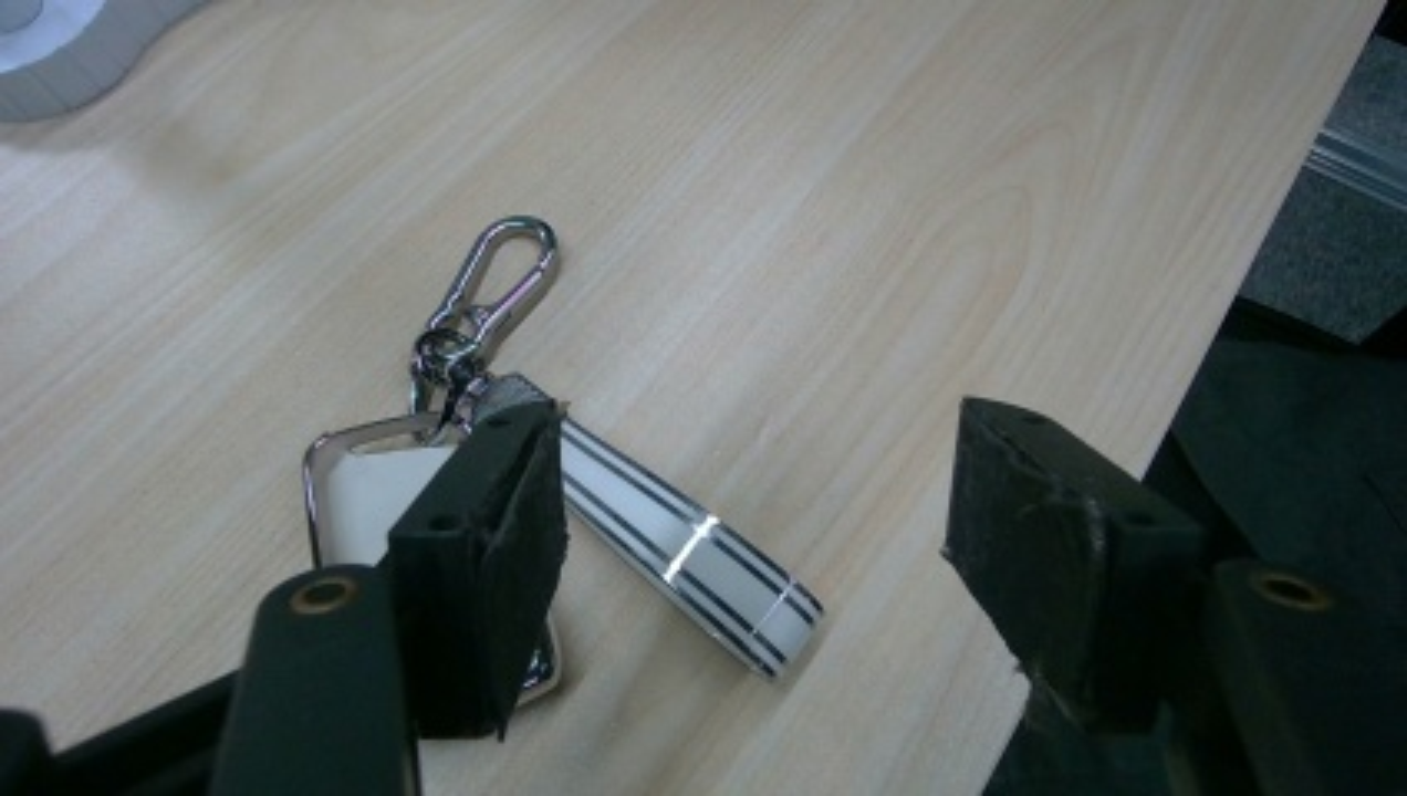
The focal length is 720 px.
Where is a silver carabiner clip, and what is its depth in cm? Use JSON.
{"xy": [452, 356], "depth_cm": 17.2}
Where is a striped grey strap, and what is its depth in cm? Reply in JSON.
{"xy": [725, 585], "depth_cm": 14.1}
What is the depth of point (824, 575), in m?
0.160
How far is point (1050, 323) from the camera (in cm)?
18.7
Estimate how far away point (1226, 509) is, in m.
0.267
